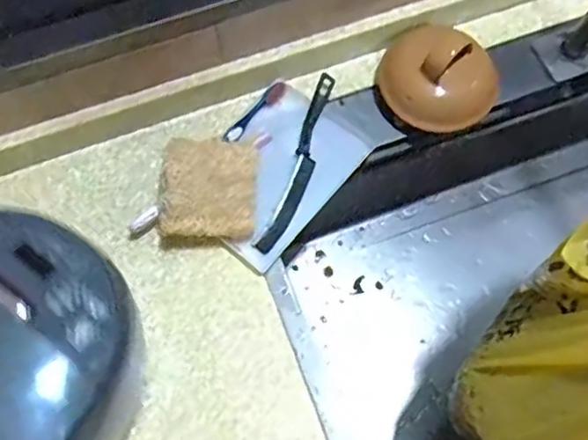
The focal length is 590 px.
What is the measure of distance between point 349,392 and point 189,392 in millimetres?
269

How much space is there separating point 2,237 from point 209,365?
235mm

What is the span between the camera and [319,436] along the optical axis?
0.55 m

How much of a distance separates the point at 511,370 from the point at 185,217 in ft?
1.05

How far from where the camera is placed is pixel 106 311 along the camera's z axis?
42.6cm

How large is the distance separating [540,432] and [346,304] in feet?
1.21

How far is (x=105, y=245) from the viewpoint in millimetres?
625

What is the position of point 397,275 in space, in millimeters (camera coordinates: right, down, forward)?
(145, 77, 825)

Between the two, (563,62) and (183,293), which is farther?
(563,62)

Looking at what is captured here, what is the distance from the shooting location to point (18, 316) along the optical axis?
39.9cm

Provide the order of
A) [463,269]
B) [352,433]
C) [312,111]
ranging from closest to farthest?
[312,111]
[352,433]
[463,269]

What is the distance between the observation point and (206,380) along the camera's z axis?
0.57 meters

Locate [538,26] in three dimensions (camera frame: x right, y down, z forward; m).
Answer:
(0.300, -0.237, 0.722)

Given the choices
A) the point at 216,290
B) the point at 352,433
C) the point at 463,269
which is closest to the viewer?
the point at 216,290

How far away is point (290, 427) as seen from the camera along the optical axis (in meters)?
0.56

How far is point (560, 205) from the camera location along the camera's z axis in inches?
34.88

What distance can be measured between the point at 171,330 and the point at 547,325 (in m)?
0.35

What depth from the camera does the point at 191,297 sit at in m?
0.60

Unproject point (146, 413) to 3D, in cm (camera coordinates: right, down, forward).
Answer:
(-14.1, 18.4, 56.0)

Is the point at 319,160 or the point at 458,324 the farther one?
the point at 458,324

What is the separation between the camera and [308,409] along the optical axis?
1.839 ft

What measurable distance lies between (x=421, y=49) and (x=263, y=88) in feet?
0.62

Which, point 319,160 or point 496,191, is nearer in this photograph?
point 319,160
